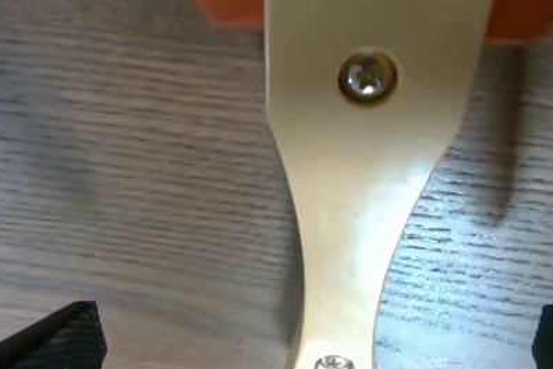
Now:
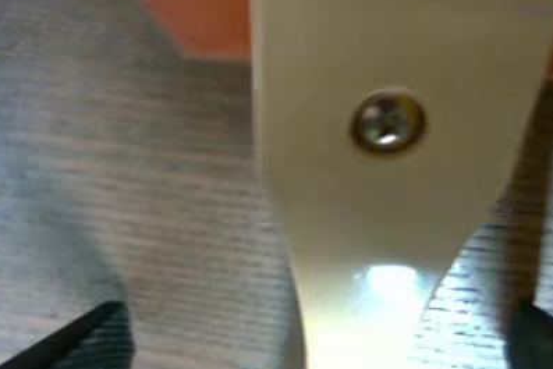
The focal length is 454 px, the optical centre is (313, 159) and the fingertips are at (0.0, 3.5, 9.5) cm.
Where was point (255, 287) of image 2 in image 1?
[261, 228]
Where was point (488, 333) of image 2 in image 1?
[458, 269]
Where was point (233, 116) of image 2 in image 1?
[245, 77]
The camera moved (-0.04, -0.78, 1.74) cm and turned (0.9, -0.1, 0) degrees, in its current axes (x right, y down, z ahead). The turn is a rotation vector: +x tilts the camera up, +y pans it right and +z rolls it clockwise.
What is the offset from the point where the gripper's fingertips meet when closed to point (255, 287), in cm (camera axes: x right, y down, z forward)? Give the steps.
Match in image 1: (261, 228)
Lens distortion: small
Corrected for the turn = (261, 228) rotated by (-0.9, 0.1, 0) degrees = (262, 235)
Shift in y = 235 - 287 = -52 px
Pixels from centre = 235 - 159 = 76 px
Depth = (focal length * move down - pixels from centre * move ahead) / shift = (454 * (-0.78) - 76 * 1.74) / (-52) = (-354.12 - 132.24) / (-52) = -486.36 / (-52) = 9.4 cm
Right of the camera = (x - centre x) * depth / focal length = (255 - 313) * 9.4 / 454 = -1.2 cm
Down from the camera = (y - centre y) * depth / focal length = (287 - 159) * 9.4 / 454 = 2.7 cm
From the fingertips = (right, down, depth) - fingertips = (-1.2, 2.7, 9.4) - (0.0, 3.5, 9.5) = (-1.2, -0.8, -0.1) cm
Is that point where the fingertips would close? yes
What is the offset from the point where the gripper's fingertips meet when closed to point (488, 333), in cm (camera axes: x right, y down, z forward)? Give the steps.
Match in image 1: (458, 269)
Lens distortion: small
Corrected for the turn = (458, 269) rotated by (-0.9, 0.1, 0) degrees = (459, 277)
Shift in y = 277 - 333 = -56 px
Pixels from centre = 277 - 159 = 118 px
Depth = (focal length * move down - pixels from centre * move ahead) / shift = (454 * (-0.78) - 118 * 1.74) / (-56) = (-354.12 - 205.32) / (-56) = -559.44 / (-56) = 10.0 cm
Right of the camera = (x - centre x) * depth / focal length = (488 - 313) * 10.0 / 454 = 3.9 cm
Down from the camera = (y - centre y) * depth / focal length = (333 - 159) * 10.0 / 454 = 3.8 cm
From the fingertips = (right, down, depth) - fingertips = (3.9, 3.8, 10.0) - (0.0, 3.5, 9.5) = (3.9, 0.3, 0.5) cm
Is that point where the fingertips would close? maybe
